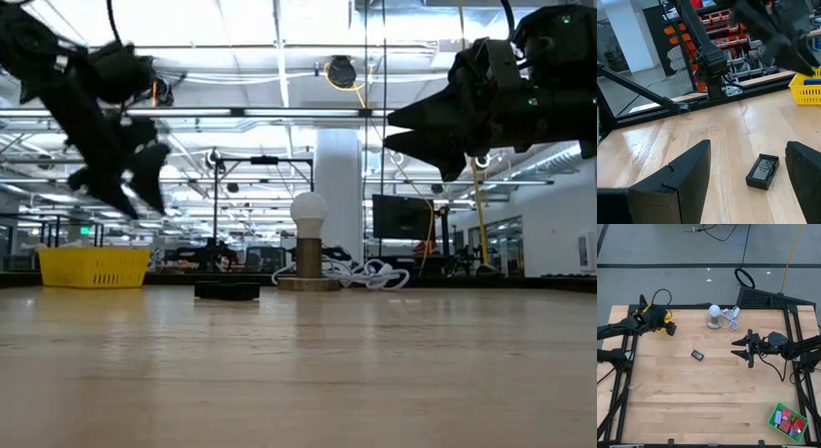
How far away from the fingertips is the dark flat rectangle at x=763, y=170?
0.225 m.
